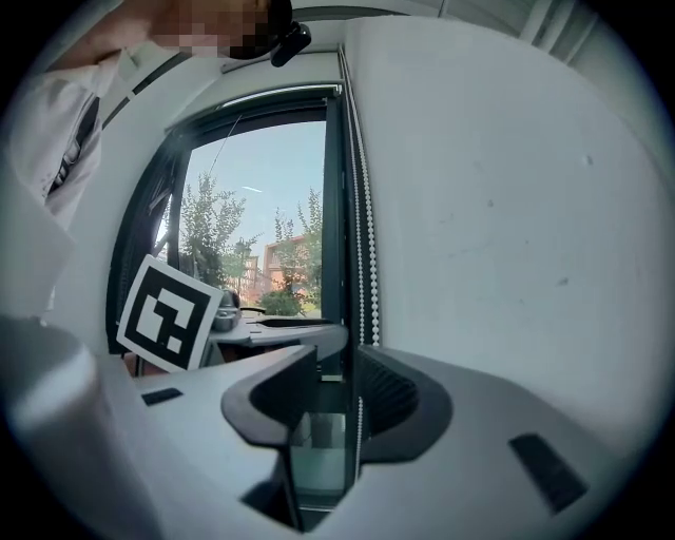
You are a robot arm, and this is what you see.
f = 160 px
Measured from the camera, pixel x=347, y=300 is 10 inches away.
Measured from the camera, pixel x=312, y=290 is 19 inches away.
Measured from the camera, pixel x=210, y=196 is 19 inches away.
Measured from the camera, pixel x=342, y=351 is 9 inches away.
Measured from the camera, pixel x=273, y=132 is 19 inches away.
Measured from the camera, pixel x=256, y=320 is 6 inches away.
